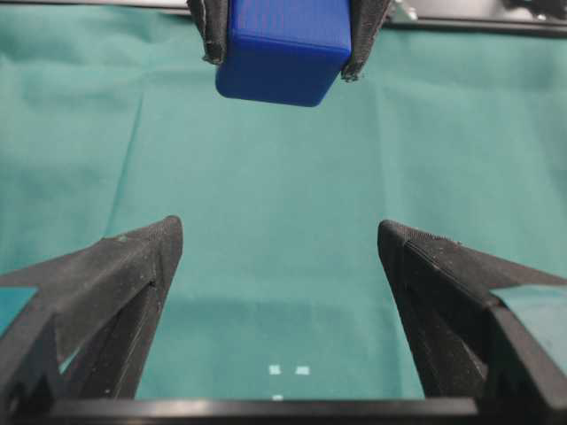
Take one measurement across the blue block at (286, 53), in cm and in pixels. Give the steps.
Actual size ≈ 3.4 cm
Endpoints: (228, 53), (350, 53)
Apparent size = 350 - 228 = 122 px
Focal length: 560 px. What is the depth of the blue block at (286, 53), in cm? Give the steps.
Distance = focal length × actual size / apparent size = 560 × 3.4 / 122 = 15.6 cm
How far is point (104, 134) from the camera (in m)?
0.540
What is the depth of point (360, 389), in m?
0.409
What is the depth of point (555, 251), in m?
0.485
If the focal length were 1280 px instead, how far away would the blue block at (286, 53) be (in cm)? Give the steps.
Distance = focal length × actual size / apparent size = 1280 × 3.4 / 122 = 35.7 cm
